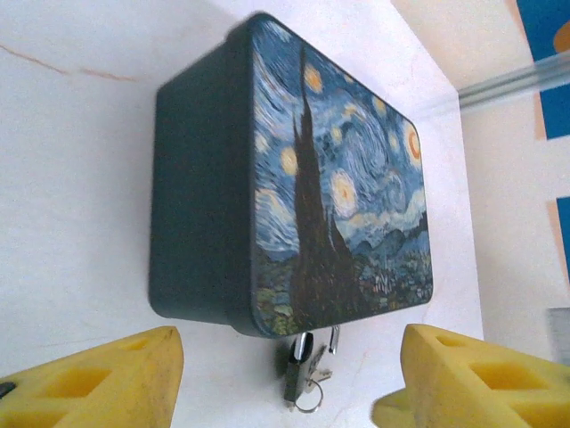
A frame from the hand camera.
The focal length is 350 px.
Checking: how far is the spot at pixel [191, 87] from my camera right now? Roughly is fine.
It's roughly 6 inches from the lens.
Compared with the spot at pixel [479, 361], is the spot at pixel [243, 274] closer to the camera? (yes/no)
No.
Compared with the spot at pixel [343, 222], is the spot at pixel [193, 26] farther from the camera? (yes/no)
Yes.
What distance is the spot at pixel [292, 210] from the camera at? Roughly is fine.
The spot at pixel [292, 210] sits about 5 inches away.
